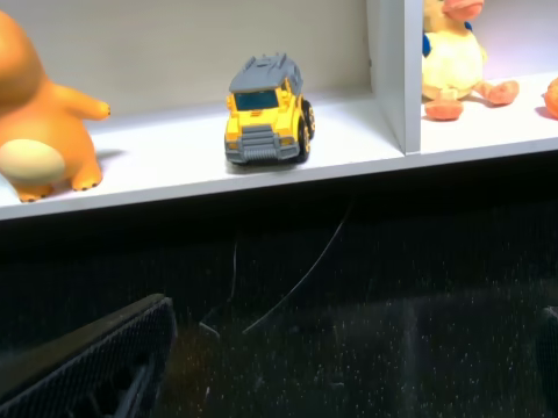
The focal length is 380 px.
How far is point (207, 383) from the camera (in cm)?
24.9
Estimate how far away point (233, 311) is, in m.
0.30
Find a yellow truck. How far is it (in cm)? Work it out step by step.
Location: (269, 110)
Edge pixels: (229, 111), (310, 107)
Size in pixels = √((310 - 229)² + (111 - 107)²) = 81 px
True size ≈ 6.7 cm
Distance from the camera = focal length · true size / size in pixels = 380 · 6.7 / 81 = 31.4 cm
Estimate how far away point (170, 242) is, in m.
0.39
